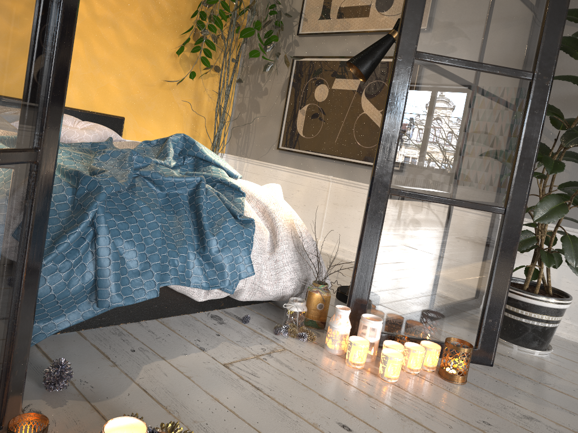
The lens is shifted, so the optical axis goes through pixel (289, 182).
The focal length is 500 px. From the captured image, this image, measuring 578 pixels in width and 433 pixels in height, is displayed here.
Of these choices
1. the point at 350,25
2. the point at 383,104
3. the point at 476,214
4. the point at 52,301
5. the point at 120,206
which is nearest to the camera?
the point at 52,301

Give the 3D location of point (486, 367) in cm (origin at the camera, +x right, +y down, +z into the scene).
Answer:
(82, 77, 208)

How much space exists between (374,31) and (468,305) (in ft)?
7.62

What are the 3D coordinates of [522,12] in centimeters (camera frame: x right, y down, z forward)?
(93, -68, 198)

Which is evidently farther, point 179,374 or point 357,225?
point 357,225

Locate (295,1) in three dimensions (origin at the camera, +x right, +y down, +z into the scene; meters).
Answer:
(0.06, -1.58, 4.35)

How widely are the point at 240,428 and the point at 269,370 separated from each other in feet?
1.24

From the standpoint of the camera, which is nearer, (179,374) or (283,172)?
(179,374)

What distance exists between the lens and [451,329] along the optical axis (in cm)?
208

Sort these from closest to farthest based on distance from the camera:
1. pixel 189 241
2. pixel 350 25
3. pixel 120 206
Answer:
pixel 120 206 → pixel 189 241 → pixel 350 25

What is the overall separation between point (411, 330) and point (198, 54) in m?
3.21

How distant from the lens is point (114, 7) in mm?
3819

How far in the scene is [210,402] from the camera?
1.44 meters

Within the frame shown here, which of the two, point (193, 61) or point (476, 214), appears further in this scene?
point (193, 61)

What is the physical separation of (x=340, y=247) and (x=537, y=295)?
1699mm

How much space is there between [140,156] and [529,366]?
1.91 m

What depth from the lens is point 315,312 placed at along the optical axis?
2.17m

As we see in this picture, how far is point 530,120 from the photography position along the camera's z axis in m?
2.00

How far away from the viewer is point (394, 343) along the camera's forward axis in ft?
6.32

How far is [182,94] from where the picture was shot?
4382 mm

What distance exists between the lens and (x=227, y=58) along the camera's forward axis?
15.3 ft

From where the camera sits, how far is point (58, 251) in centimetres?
149

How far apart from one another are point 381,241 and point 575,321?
1.46 meters
